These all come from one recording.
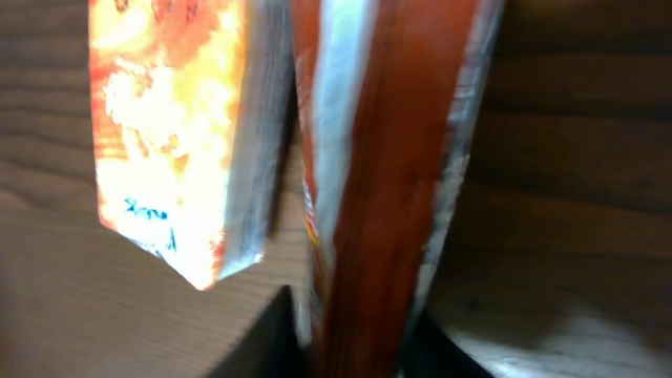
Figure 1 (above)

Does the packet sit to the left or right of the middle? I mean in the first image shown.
Left.
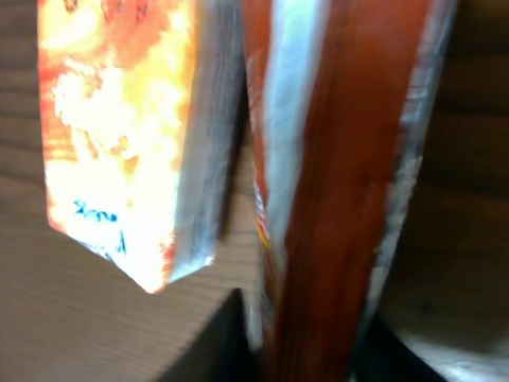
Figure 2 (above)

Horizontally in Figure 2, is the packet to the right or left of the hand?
Left.
